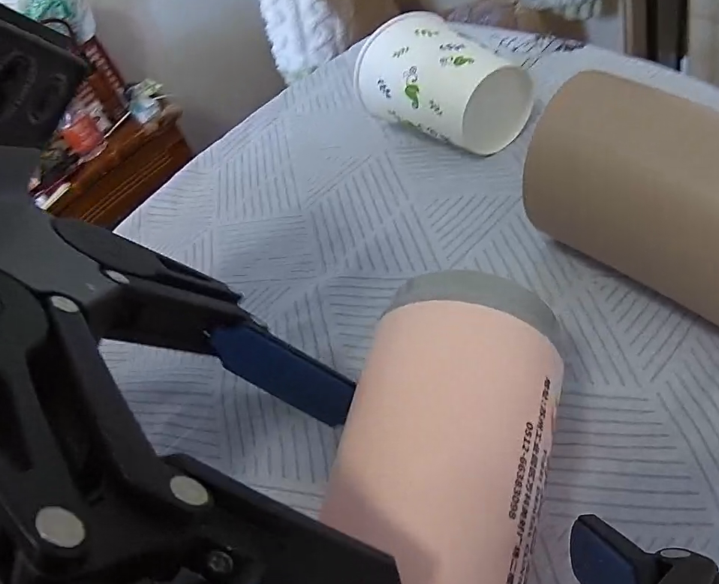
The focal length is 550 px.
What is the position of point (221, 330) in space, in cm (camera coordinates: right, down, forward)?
(-4.8, 1.2, 19.0)

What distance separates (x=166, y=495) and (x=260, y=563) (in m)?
0.021

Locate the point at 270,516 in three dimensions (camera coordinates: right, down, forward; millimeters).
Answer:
(-16, 39, 92)

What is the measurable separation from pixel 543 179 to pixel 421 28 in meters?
0.143

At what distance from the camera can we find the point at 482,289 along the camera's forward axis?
148mm

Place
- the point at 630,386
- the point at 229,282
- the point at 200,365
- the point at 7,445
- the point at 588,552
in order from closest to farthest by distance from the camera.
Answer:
the point at 7,445
the point at 588,552
the point at 630,386
the point at 200,365
the point at 229,282

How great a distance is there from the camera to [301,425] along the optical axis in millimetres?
215

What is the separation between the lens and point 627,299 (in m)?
0.206

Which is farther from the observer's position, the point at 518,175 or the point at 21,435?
the point at 518,175

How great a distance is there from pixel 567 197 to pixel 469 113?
90 millimetres

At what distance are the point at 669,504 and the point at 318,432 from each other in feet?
0.431

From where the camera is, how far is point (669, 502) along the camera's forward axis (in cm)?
15.1

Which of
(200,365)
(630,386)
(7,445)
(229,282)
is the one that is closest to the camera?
(7,445)

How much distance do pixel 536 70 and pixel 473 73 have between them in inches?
4.12

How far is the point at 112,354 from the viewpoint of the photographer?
0.931 ft

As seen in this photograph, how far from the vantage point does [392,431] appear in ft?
0.415

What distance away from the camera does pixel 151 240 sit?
0.340m

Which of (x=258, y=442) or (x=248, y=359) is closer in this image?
(x=248, y=359)

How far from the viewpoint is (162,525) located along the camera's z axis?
7.9 cm

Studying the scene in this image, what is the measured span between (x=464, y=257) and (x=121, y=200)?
92.8cm

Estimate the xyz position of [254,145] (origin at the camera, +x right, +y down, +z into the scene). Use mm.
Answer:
(-73, -102, 373)

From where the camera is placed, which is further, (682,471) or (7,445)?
(682,471)

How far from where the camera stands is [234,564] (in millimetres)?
85
